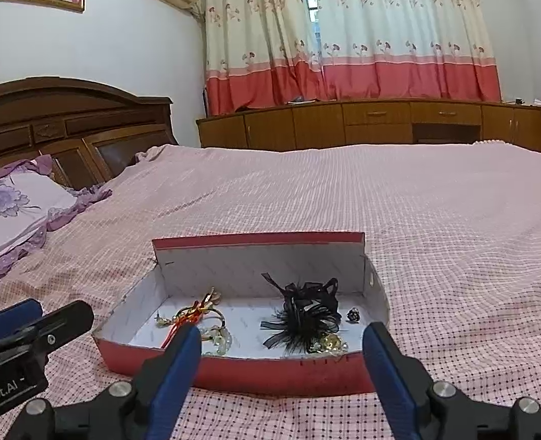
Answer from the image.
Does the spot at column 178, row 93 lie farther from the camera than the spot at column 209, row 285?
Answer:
Yes.
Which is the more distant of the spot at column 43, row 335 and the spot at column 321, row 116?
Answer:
The spot at column 321, row 116.
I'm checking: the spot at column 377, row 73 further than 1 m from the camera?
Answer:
Yes.
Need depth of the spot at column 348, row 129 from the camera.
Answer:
2.20 m.
